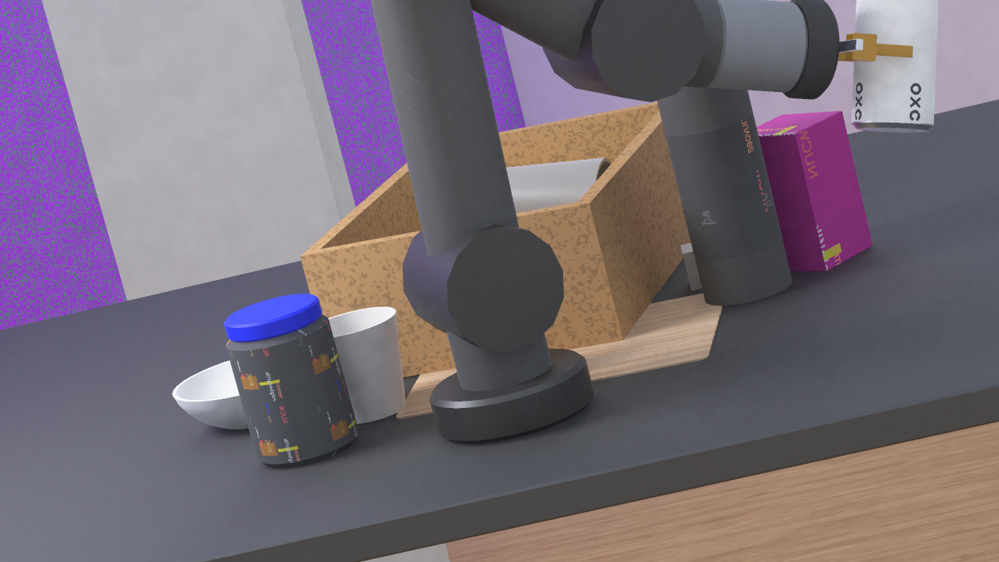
Tell me how wide the jar is. A rough figure will do. Say it as you would aloud.
Answer:
Eight centimetres
Planning a pinch grasp on the box located at x=814, y=189: how wide is it? A rough figure will do. Say it as you would aloud.
Answer:
Eight centimetres
wondering how long the jar is
A rough figure will do. Say it as you would aloud.
Answer:
Fourteen centimetres
How wide does the hand have to open to take the cup located at x=370, y=361? A rough figure will do. Say it as you would aloud.
Answer:
Five centimetres
